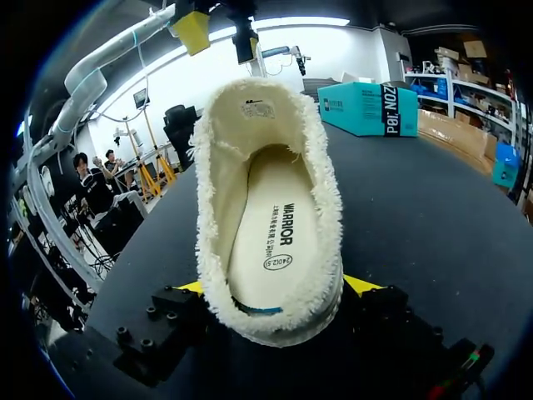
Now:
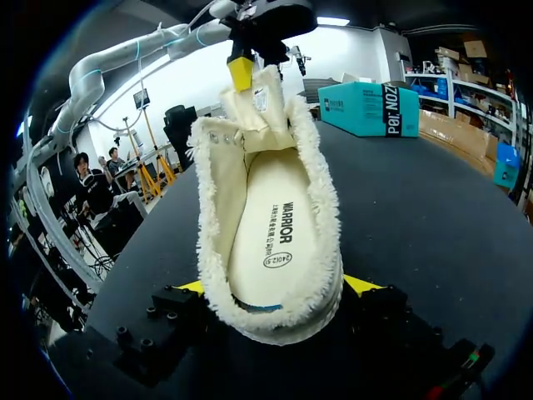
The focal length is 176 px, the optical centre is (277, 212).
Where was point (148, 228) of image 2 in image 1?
[148, 228]
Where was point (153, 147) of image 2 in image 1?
[153, 147]
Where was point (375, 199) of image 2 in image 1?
[373, 199]
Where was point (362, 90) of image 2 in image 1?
[361, 90]
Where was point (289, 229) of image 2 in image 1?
[289, 231]
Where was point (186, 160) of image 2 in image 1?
[186, 160]
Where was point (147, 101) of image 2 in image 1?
[147, 100]
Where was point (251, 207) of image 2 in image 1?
[250, 206]
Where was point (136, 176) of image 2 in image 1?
[136, 175]
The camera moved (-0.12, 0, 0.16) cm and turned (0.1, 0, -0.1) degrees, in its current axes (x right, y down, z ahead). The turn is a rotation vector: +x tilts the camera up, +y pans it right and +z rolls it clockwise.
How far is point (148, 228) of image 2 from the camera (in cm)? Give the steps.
In image 1: (148, 228)
Lens distortion: too large to triangulate
Depth by eye ≈ 20.6 cm
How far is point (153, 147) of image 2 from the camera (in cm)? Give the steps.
In image 1: (153, 147)
Lens distortion: too large to triangulate
Depth by eye ≈ 271.4 cm
